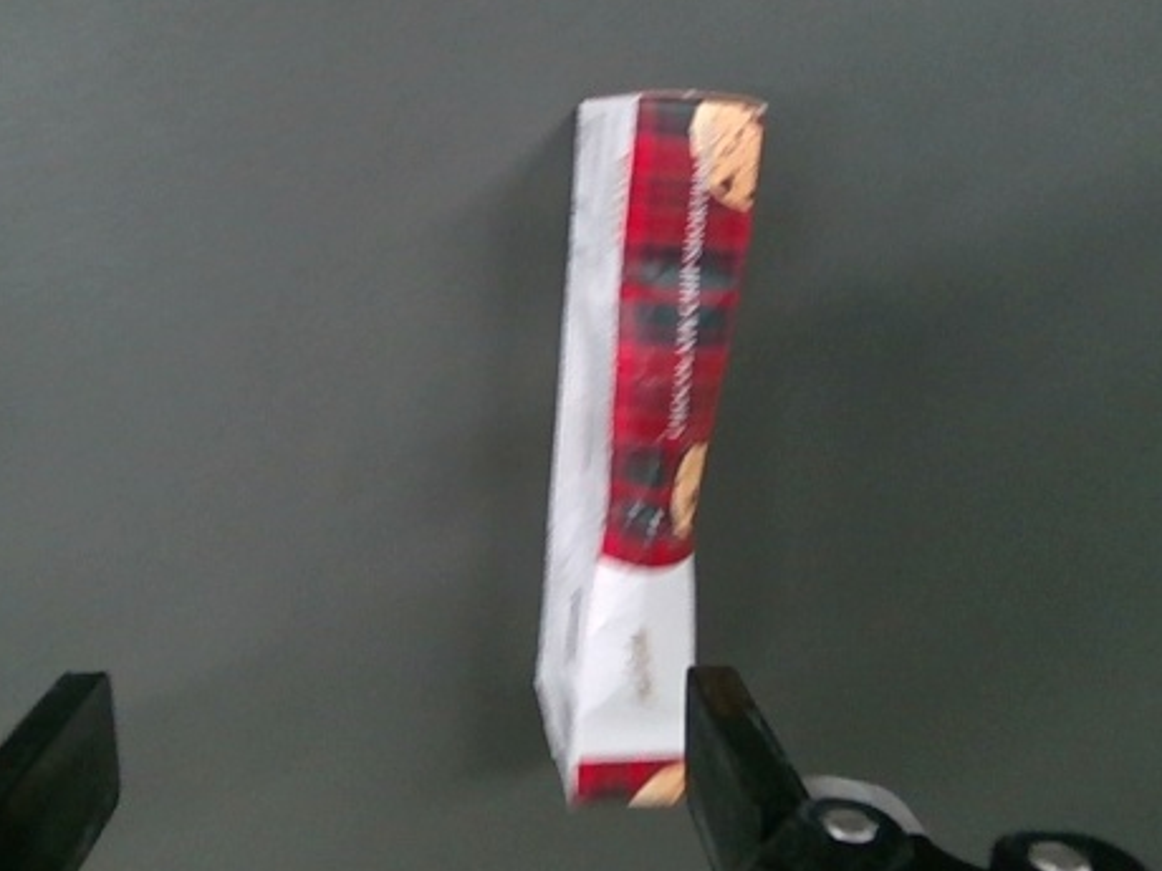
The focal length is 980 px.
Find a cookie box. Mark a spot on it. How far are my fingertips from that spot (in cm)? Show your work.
Where the fingertips would meet: at (391, 673), depth ~ 16.3 cm
Cookie box: at (655, 438), depth ~ 29.6 cm
Forward = object depth - fingertip depth = 29.6 - 16.3 = 13.3 cm
Right of the fingertips ~ 7.0 cm
Down from the fingertips ~ -2.9 cm
Distance = sqrt(forward**2 + right**2 + down**2) = sqrt(13.3**2 + 7.0**2 + (-2.9)**2) = 15.3 cm
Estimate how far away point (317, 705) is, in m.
0.397
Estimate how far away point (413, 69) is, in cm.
35.1
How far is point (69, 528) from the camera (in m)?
0.370
